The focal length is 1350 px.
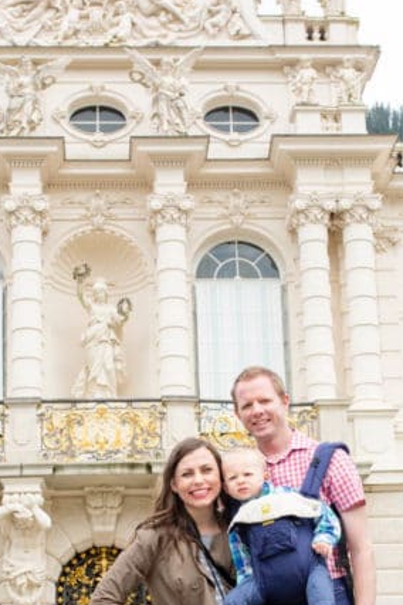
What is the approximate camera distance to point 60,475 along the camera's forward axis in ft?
66.7

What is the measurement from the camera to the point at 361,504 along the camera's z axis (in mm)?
5400

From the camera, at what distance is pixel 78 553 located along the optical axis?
21.0 meters

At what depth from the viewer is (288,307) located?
23.5 m

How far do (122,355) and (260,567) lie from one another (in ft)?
58.6

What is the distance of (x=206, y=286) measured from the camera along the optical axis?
23684 mm

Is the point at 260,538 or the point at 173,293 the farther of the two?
the point at 173,293

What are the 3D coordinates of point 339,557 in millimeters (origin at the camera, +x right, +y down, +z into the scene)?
(560, 1025, 5386)

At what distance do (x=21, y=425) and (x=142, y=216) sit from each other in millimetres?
4866

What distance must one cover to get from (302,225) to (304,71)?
10.4 feet

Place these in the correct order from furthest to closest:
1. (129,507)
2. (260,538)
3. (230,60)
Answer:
(230,60)
(129,507)
(260,538)

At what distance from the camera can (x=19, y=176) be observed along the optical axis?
75.2ft

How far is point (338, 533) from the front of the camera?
17.4 ft

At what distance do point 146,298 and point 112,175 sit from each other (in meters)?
2.19

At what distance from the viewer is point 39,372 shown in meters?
21.7

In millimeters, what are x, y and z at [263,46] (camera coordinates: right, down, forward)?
(1102, -4543, 24892)

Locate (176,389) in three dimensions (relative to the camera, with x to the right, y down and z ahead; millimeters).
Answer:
(-399, 1400, 21719)

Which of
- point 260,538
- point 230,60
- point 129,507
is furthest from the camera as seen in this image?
point 230,60

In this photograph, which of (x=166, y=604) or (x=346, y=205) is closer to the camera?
(x=166, y=604)

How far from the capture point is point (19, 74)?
23.8 metres

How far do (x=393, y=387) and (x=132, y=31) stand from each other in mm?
7887

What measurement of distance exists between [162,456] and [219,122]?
23.4 feet
